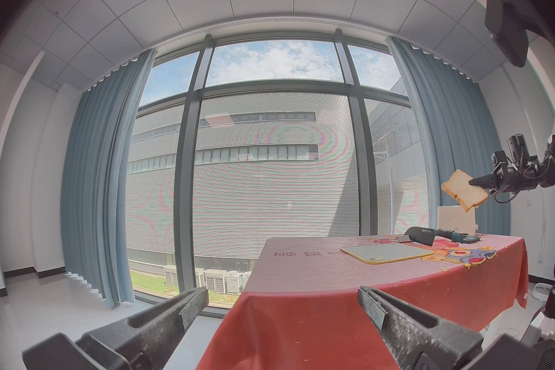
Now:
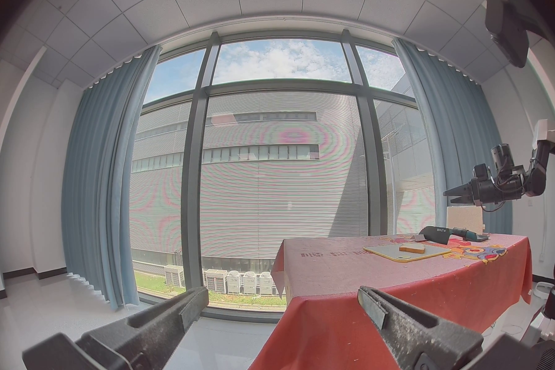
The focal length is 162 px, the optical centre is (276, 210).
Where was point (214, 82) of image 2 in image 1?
[209, 84]
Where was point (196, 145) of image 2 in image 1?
[188, 146]
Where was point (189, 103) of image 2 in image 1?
[184, 105]
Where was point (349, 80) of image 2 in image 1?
[341, 79]
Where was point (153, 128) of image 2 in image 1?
[149, 131]
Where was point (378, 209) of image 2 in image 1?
[369, 209]
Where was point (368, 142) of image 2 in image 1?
[359, 141]
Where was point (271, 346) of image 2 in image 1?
[221, 335]
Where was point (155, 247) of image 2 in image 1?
[151, 247]
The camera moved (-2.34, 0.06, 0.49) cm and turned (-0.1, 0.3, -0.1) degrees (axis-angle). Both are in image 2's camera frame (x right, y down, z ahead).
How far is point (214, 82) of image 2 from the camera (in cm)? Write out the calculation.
In image 1: (209, 84)
Lens distortion: too large to triangulate
Depth by eye ≈ 36.6 cm
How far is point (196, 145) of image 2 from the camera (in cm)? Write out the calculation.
In image 1: (188, 146)
Lens distortion: too large to triangulate
Depth by eye ≈ 33.9 cm
